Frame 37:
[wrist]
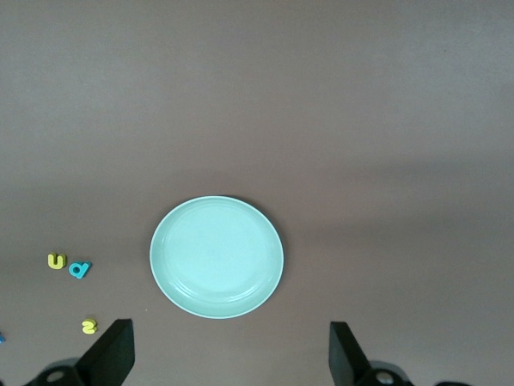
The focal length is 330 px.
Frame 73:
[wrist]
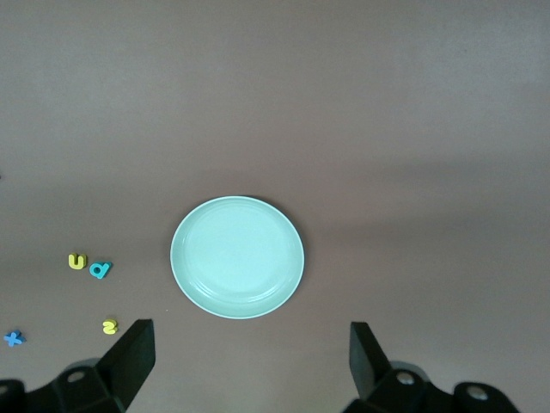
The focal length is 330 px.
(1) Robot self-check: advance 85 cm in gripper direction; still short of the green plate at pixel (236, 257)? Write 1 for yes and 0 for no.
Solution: 0
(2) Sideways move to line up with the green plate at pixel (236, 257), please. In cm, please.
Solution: left by 4.8 cm
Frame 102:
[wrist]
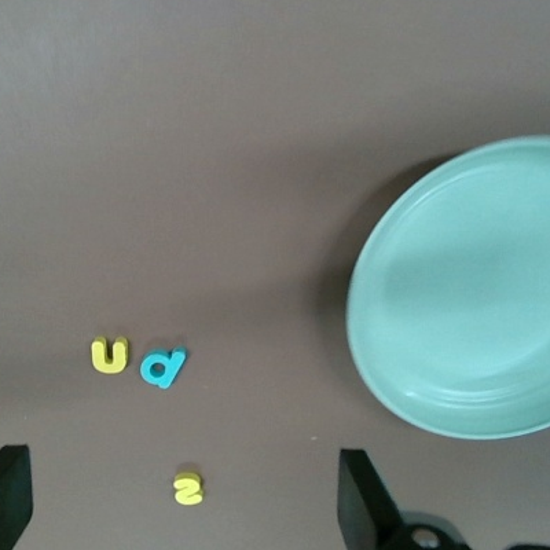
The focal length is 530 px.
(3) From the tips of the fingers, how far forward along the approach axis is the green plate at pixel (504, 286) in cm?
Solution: approx. 18.3 cm
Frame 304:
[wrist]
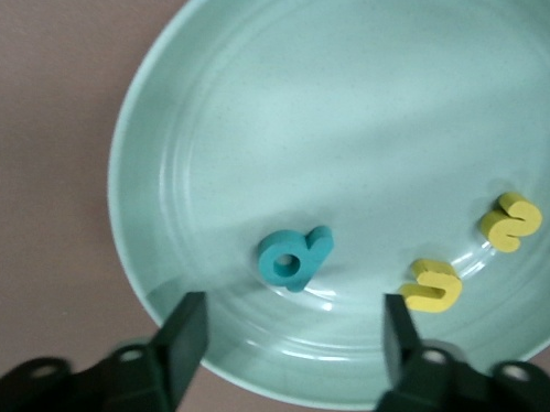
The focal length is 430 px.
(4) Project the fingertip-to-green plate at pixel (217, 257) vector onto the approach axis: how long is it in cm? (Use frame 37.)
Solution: approx. 34.7 cm
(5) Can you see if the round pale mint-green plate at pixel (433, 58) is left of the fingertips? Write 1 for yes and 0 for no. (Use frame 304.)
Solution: 0
